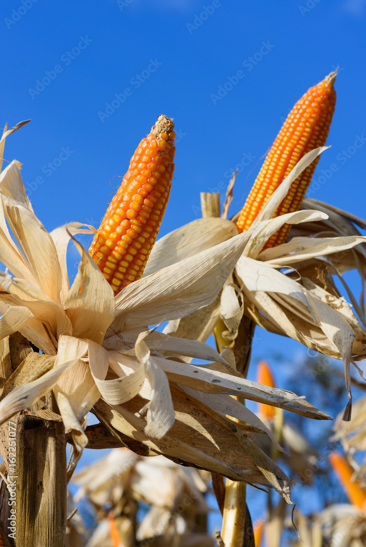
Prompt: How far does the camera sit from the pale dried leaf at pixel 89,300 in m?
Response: Roughly 0.502 m.

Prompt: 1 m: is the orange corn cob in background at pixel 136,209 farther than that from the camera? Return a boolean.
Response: False

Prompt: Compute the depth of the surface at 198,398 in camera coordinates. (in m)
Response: 0.529 m.

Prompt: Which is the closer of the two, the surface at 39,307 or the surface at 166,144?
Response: The surface at 39,307 is nearer the lens.

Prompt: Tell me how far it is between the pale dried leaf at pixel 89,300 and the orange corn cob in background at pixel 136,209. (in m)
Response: 0.113 m

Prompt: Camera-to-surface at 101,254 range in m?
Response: Its depth is about 0.591 m.

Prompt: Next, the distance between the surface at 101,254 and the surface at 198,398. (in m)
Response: Roughly 0.147 m in a straight line.

